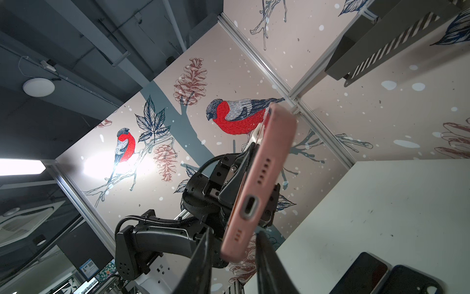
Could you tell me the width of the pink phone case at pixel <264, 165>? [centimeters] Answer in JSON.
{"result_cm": 1.2}
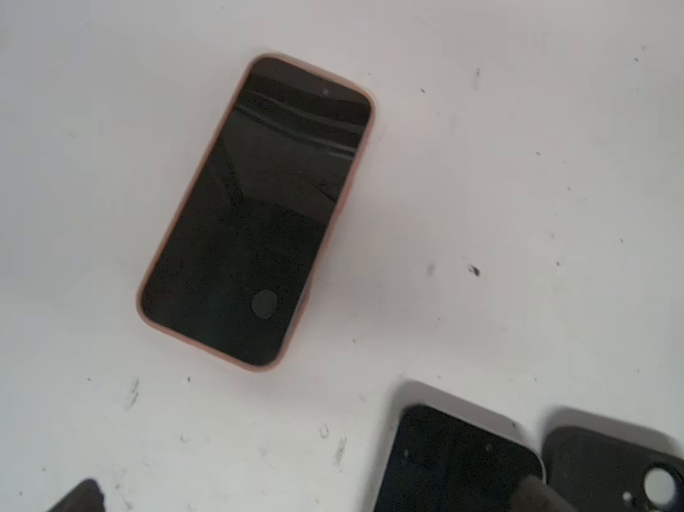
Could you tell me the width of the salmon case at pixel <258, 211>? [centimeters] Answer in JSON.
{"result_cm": 7.0}
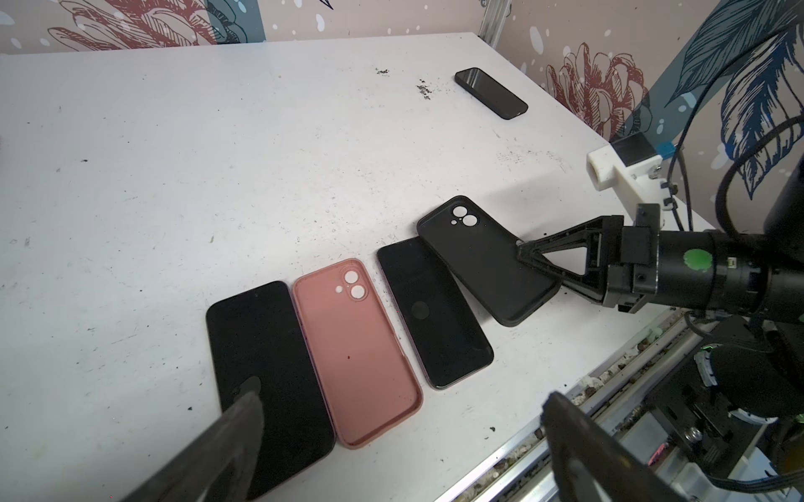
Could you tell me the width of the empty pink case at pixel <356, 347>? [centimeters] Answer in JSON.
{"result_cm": 7.6}
